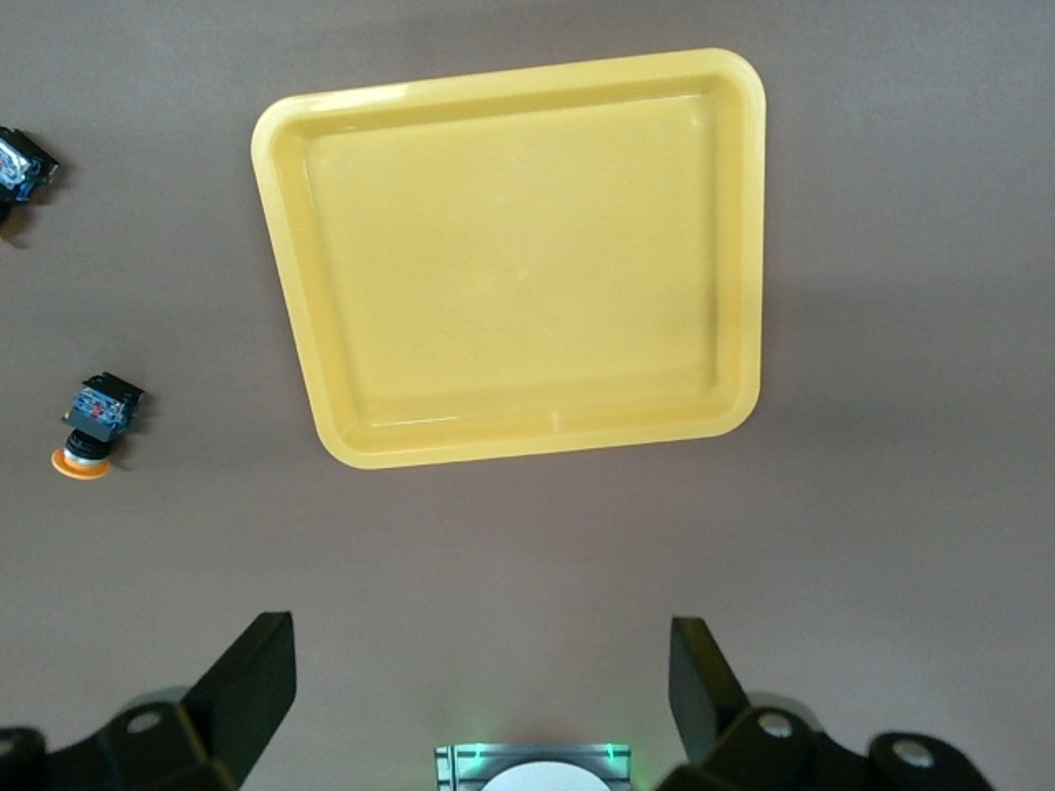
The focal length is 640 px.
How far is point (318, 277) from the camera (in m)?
0.460
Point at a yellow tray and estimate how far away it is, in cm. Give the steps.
Location: (518, 254)
Edge pixels: (283, 289), (760, 236)
Span in pixels = √((760 - 283)² + (289 - 236)²) = 480 px
Actual span ≈ 33.1 cm
Depth = focal length × actual span / span in pixels = 640 × 33.1 / 480 = 44.1 cm
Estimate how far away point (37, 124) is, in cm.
43.0
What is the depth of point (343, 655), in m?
0.595
